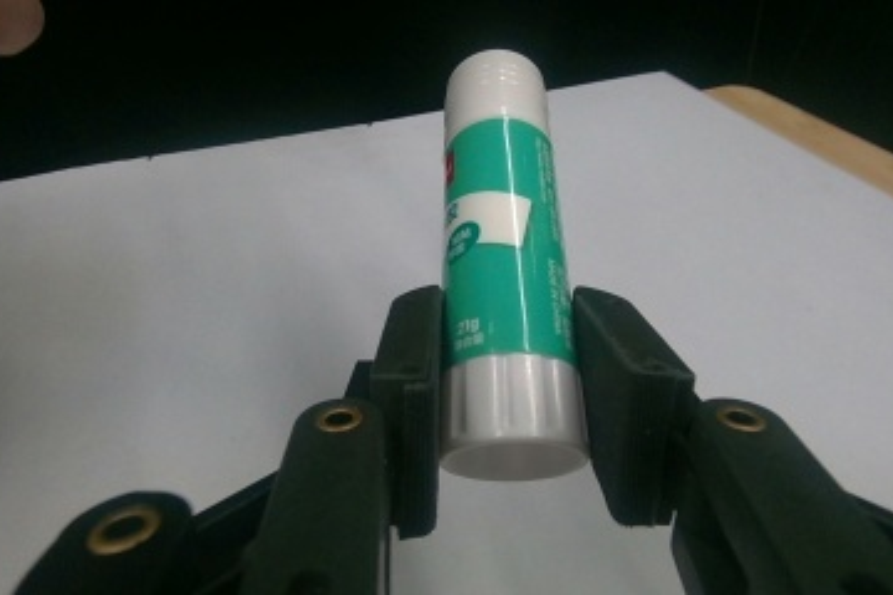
[request] I'd like to know the width of the green-and-white glue stick near x=512, y=407. In m, please.
[reply] 0.019
[request] Along the viewing direction, how far away is the white cap near x=494, y=90? In m, please.
[reply] 0.105
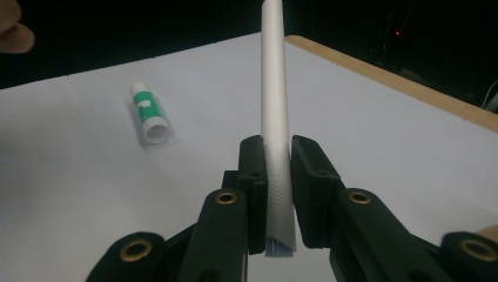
[request] I'd like to know the width of the small white cap near x=156, y=128. In m, please.
[reply] 0.023
[request] Along the viewing direction, how far away is the slim white pen near x=281, y=230? In m, please.
[reply] 0.083
